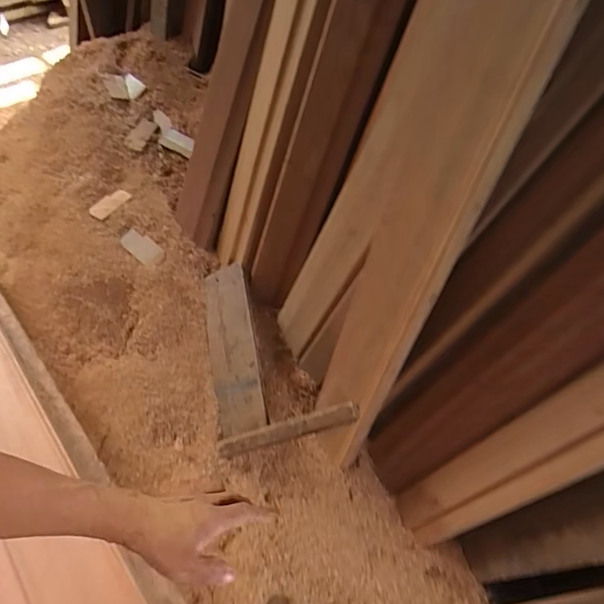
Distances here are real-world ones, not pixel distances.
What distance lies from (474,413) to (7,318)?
0.80 meters

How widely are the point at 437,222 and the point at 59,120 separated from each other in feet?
3.35

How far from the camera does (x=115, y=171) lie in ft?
3.67

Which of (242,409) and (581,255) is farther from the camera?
(242,409)

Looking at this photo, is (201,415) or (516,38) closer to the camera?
(516,38)

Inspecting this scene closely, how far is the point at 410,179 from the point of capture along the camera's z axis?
23.84 inches

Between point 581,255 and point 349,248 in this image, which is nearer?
point 581,255

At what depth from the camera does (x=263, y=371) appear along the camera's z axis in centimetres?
98.8

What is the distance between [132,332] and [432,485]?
25.90 inches

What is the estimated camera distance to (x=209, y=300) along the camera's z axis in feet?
3.38

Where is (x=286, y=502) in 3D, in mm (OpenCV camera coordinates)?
(-28, 373, 859)

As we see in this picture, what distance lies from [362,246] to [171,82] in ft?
2.77

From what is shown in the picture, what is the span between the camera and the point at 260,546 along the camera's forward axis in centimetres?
82.2

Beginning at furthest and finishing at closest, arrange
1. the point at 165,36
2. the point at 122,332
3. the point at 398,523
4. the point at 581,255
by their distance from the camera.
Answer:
the point at 165,36, the point at 122,332, the point at 398,523, the point at 581,255

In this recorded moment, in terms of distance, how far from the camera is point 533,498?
680 millimetres

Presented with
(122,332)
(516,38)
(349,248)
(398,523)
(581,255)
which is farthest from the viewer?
(122,332)

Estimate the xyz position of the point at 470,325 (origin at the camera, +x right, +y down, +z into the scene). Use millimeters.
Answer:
(253, 35, 691)

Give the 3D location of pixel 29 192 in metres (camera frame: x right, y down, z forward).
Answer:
(-0.613, -0.247, 1.036)

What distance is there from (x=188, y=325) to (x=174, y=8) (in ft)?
2.81

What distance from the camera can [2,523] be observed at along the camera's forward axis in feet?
1.29

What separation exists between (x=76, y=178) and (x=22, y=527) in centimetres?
87.8

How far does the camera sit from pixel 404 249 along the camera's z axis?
61.7cm

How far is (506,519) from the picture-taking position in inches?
29.37
